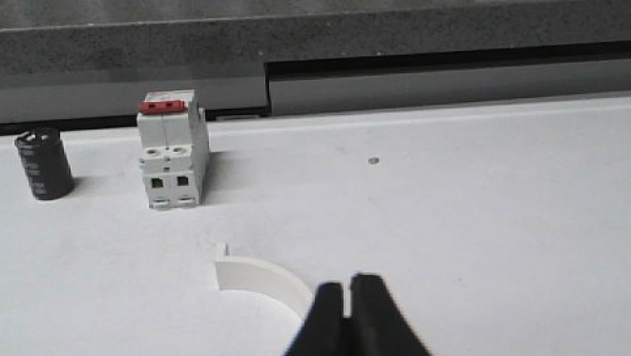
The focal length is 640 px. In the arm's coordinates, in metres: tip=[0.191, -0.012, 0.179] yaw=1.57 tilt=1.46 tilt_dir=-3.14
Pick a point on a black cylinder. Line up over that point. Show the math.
Black cylinder: pixel (38, 147)
Going straight down, the gripper lands: below the picture
Offset right in the picture ≈ -0.227 m
Offset up in the picture ≈ 0.322 m
Picture right, in the arm's axes = (cos(yaw), sin(yaw)) = (cos(1.57), sin(1.57)) = (0.001, 1.000)
Picture up, in the arm's axes = (-sin(yaw), cos(yaw)) = (-1.000, 0.001)
Move = offset right * picture right + offset up * picture up = -0.227 * (0.001, 1.000) + 0.322 * (-1.000, 0.001) = (-0.322, -0.227) m
New position = tip + move = (0.191, -0.012) + (-0.322, -0.227) = (-0.131, -0.239) m
Length of the move = sqrt((-0.322)^2 + (-0.227)^2) = 0.394 m
Lined up before moving (within 0.02 m)? 0.394 >= 0.02, so no
